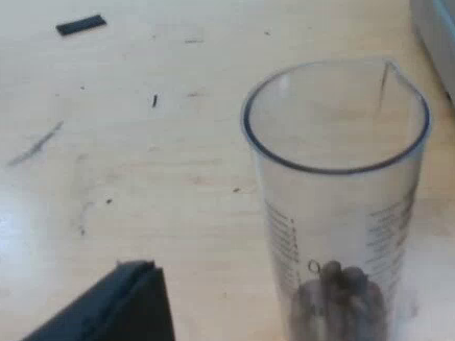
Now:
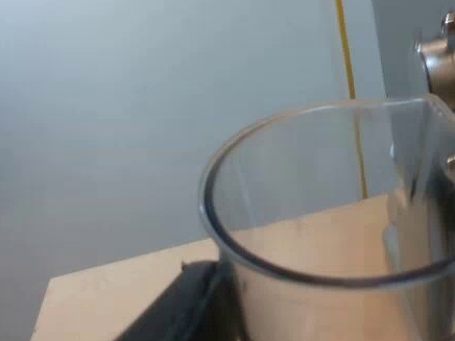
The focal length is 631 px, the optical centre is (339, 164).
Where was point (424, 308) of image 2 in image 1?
moved
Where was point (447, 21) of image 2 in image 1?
out of view
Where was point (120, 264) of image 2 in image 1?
out of view
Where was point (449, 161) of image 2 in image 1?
moved
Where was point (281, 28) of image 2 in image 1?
out of view
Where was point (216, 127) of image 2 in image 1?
out of view
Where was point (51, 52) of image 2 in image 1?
out of view
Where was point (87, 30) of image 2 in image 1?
out of view
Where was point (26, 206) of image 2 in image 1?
out of view
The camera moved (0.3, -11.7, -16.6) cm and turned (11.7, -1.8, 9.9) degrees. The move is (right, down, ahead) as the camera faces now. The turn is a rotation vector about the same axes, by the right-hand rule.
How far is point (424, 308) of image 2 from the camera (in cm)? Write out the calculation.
Match in image 1: it moved, so can't triangulate
Depth by eye ≈ 9.5 cm
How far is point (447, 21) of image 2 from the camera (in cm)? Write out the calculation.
Match in image 1: out of view, so can't triangulate
Depth by eye ≈ 29.3 cm
